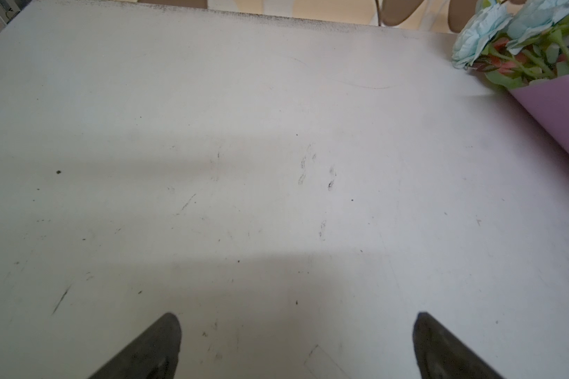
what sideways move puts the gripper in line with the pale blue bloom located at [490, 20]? right: 24.0 cm
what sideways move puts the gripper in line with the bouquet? right: 29.7 cm
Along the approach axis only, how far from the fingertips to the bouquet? 23.8 cm
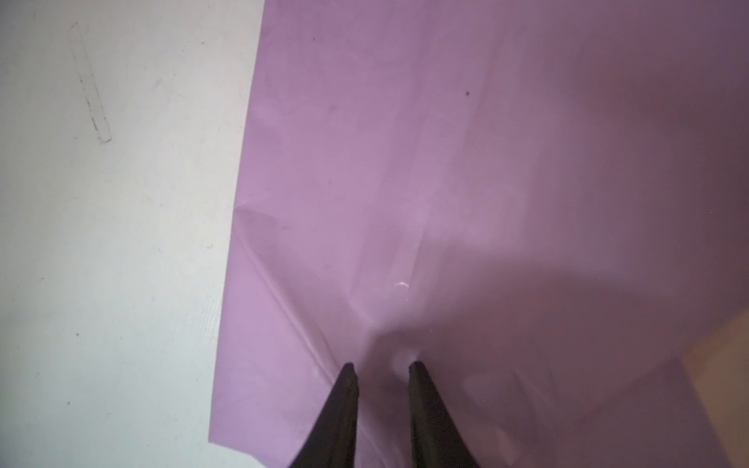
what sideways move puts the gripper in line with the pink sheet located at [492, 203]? right: 4.1 cm
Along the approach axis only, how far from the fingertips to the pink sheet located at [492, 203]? 2.7 cm
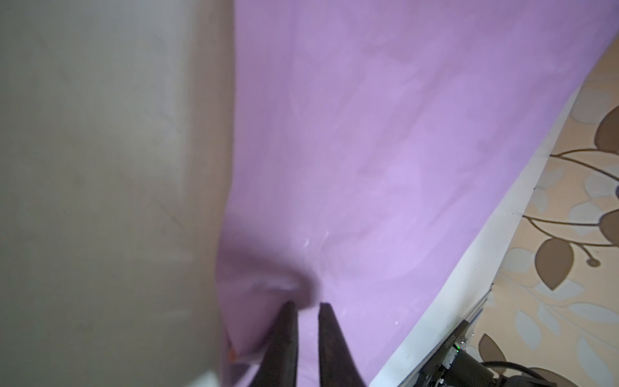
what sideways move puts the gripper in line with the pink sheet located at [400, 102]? right: 3.1 cm
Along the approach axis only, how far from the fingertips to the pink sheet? 1.4 cm
